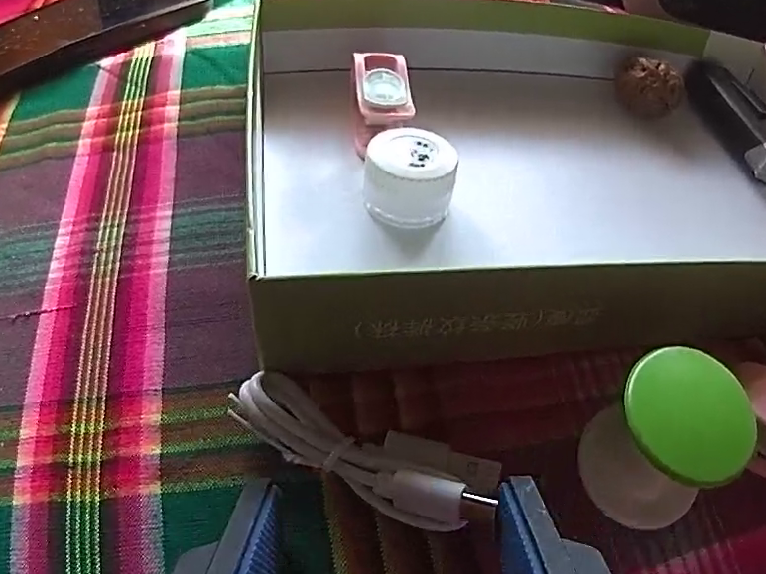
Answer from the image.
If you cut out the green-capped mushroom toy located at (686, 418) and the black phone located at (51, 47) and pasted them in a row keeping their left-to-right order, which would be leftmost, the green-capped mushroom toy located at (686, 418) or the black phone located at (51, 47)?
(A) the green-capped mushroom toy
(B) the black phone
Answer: B
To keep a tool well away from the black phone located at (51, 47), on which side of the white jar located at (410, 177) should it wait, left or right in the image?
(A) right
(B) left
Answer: A
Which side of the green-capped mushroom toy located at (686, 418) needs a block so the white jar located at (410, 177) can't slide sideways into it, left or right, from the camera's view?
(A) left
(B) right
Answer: A
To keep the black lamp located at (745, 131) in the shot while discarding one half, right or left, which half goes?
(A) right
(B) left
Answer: B
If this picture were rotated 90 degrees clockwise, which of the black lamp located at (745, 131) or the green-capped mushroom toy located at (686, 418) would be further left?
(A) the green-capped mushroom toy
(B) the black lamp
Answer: A
